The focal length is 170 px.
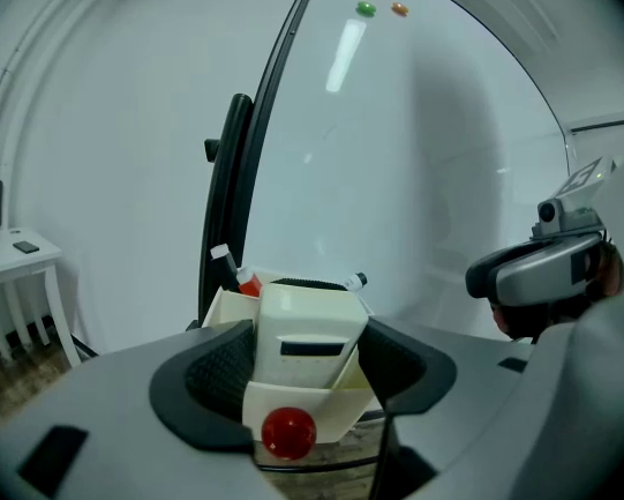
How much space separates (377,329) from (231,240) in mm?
144

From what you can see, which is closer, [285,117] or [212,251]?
[212,251]

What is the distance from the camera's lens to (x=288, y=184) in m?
0.16

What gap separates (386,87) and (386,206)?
14.6 centimetres

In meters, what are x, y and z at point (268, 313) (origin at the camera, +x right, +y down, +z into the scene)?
(-0.018, 0.027, 0.071)

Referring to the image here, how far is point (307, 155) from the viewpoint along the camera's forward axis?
0.16 m

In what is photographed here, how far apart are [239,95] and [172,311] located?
249 millimetres

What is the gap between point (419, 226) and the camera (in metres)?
0.19

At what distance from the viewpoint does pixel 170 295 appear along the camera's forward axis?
0.17 meters

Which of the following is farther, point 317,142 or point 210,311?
point 317,142

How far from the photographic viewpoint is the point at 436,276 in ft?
0.68

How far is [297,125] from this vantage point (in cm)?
14.8

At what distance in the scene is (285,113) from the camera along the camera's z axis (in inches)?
5.66

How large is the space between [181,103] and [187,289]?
0.21 metres

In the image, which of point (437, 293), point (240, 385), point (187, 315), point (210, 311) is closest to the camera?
point (240, 385)

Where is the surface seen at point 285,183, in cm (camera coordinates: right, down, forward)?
(-2.5, -6.5, 15.9)

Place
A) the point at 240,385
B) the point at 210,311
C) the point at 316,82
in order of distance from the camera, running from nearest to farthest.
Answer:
the point at 240,385 < the point at 210,311 < the point at 316,82

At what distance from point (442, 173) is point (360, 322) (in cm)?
21.3

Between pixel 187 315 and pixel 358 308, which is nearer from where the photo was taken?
pixel 358 308

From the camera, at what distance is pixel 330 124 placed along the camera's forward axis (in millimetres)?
152

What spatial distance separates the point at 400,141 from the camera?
0.16 meters

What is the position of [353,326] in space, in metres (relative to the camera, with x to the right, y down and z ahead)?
(0.020, 0.036, 0.078)

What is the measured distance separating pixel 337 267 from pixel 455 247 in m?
0.17
